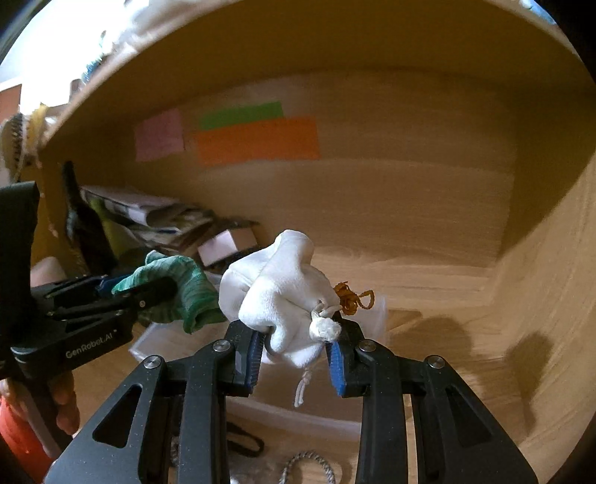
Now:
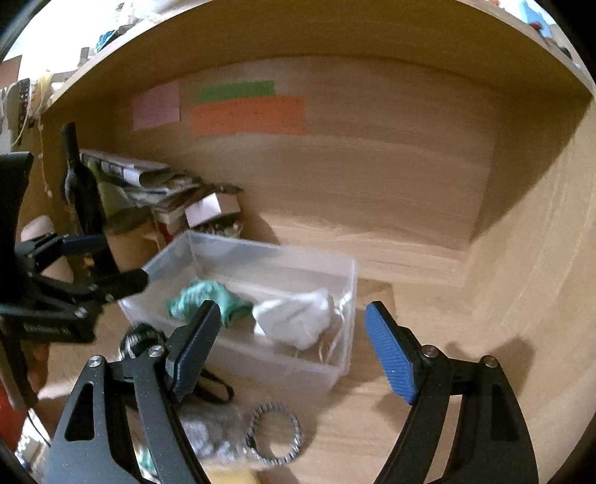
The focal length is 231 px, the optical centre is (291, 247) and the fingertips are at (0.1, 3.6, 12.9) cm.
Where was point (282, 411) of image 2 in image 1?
[315, 459]
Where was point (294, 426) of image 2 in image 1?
[328, 473]
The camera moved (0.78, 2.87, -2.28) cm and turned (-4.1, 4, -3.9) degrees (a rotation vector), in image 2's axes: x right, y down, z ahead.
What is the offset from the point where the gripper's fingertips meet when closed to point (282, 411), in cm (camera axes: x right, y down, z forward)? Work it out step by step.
Match in image 1: (315, 459)
Lens distortion: too large to triangulate
Estimated depth: about 18.6 cm
Right of the camera: about -0.9 cm
Down from the camera: about 16.4 cm
From the fingertips = (right, down, depth) - fingertips = (-0.9, 16.4, 18.6) - (0.1, 3.6, 12.9) = (-1.0, 12.8, 5.7) cm
Between the fingers? no
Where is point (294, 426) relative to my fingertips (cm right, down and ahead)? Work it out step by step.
Match in image 1: (328, 473)
Lens distortion: too large to triangulate
Estimated depth: about 17.2 cm
Right of the camera: about 0.3 cm
Down from the camera: about 17.2 cm
From the fingertips = (right, down, depth) - fingertips = (0.3, 17.2, 17.2) - (0.1, 3.6, 12.9) = (0.2, 13.6, 4.3) cm
Between the fingers? no
